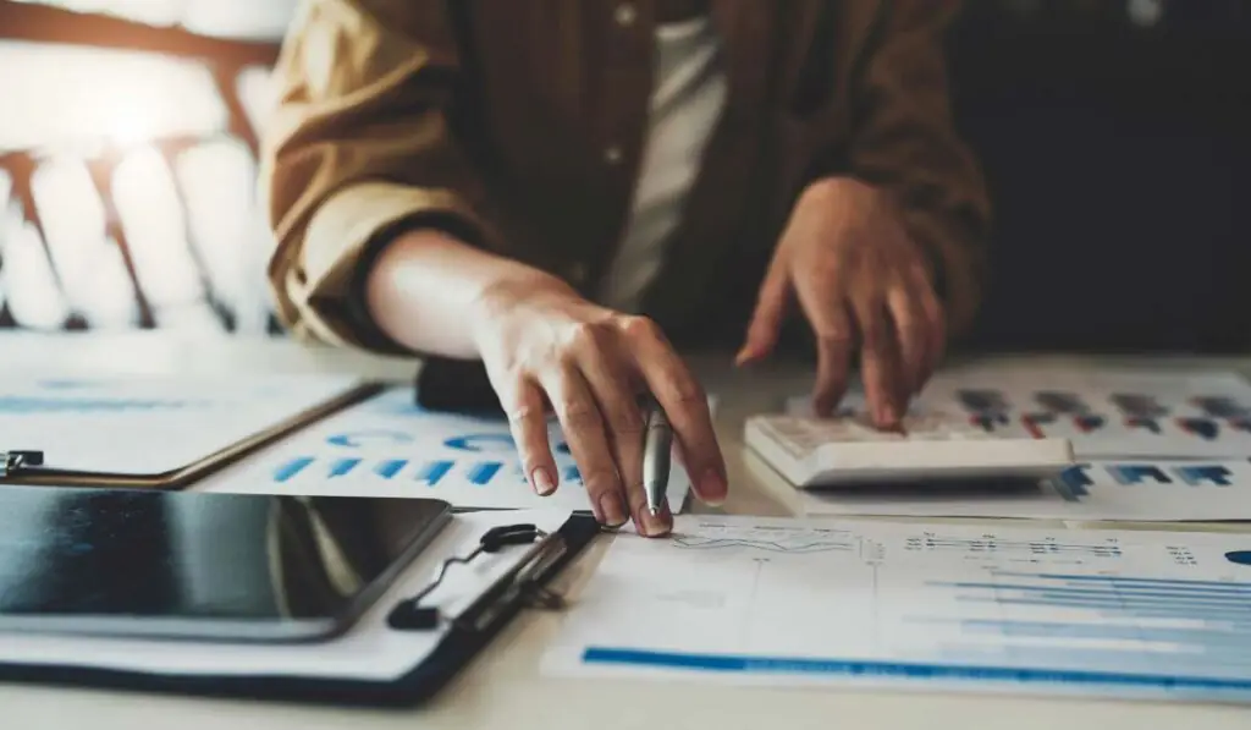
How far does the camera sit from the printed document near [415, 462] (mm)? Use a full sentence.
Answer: The distance from the camera to the printed document near [415, 462] is 943 mm.
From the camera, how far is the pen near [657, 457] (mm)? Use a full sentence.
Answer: The pen near [657, 457] lies at roughly 823 mm from the camera.
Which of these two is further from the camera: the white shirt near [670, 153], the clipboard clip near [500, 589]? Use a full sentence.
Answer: In terms of distance to the camera, between the white shirt near [670, 153] and the clipboard clip near [500, 589] the larger belongs to the white shirt.
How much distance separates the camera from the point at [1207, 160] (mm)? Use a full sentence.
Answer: The point at [1207, 160] appears at a camera distance of 1527 mm.
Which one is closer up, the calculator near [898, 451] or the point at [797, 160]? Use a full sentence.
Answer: Between the point at [797, 160] and the calculator near [898, 451], the nearer to the camera turns out to be the calculator near [898, 451].
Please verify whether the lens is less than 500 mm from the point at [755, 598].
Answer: No
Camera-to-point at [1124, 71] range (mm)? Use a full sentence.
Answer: Relative to the camera, the point at [1124, 71] sits at a depth of 1507 mm.
